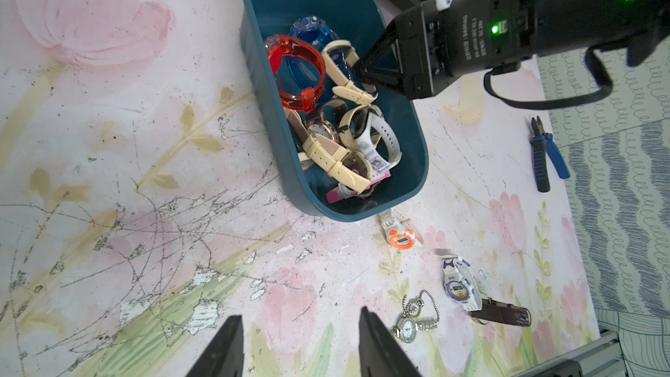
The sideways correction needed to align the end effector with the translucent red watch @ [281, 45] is 21 mm left.
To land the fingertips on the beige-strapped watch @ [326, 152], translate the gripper 22 mm right, 6 mm up and 163 mm forward.
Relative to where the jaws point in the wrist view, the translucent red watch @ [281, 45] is 90 mm up.
